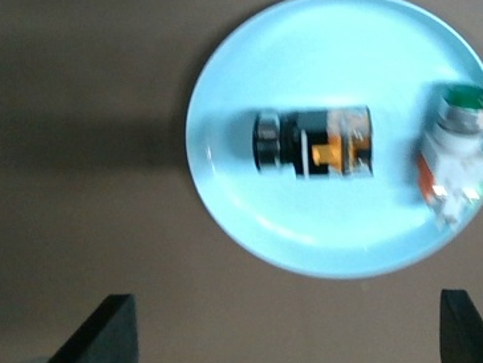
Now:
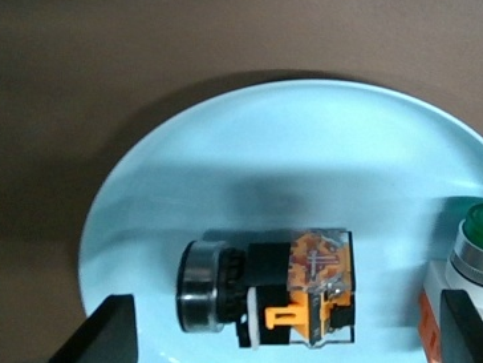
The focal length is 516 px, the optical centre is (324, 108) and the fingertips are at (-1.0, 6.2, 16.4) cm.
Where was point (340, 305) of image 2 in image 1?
[362, 149]
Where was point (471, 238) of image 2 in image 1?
[451, 104]
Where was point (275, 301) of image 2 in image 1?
[319, 140]
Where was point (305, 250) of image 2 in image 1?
[338, 117]
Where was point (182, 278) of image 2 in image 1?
[256, 136]
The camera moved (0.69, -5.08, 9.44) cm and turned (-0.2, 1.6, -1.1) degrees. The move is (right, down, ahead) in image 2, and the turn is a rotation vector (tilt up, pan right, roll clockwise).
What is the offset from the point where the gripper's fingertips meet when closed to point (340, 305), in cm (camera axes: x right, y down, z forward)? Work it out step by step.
In image 1: (362, 149)
Lens distortion: small
Corrected for the turn = (362, 149) rotated by (0.2, -1.6, 1.1) degrees = (347, 148)
Parallax in y = 148 - 305 = -157 px
Pixels from centre = 148 - 108 = 40 px
Depth = (focal length * move down - pixels from centre * move ahead) / parallax = (516 * (-5.08) - 40 * 9.44) / (-157) = (-2621.28 - 377.6) / (-157) = -2998.88 / (-157) = 19.1 cm
Right of the camera = (x - centre x) * depth / focal length = (340 - 324) * 19.1 / 516 = 0.6 cm
Down from the camera = (y - centre y) * depth / focal length = (305 - 108) * 19.1 / 516 = 7.3 cm
From the fingertips = (right, down, depth) - fingertips = (0.6, 7.3, 19.1) - (-1.0, 6.2, 16.4) = (1.6, 1.1, 2.7) cm
Between the fingers? no
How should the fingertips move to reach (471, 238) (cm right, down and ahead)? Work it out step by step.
In image 1: (451, 104)
Lens distortion: small
Corrected for the turn = (451, 104) rotated by (0.2, -1.6, 1.1) degrees = (436, 105)
Parallax in y = 105 - 238 = -133 px
Pixels from centre = 105 - 108 = -3 px
Depth = (focal length * move down - pixels from centre * move ahead) / parallax = (516 * (-5.08) - (-3) * 9.44) / (-133) = (-2621.28 - (-28.32)) / (-133) = -2592.96 / (-133) = 19.5 cm
Right of the camera = (x - centre x) * depth / focal length = (471 - 324) * 19.5 / 516 = 5.6 cm
Down from the camera = (y - centre y) * depth / focal length = (238 - 108) * 19.5 / 516 = 4.9 cm
From the fingertips = (right, down, depth) - fingertips = (5.6, 4.9, 19.5) - (-1.0, 6.2, 16.4) = (6.6, -1.3, 3.1) cm
Between the fingers? no
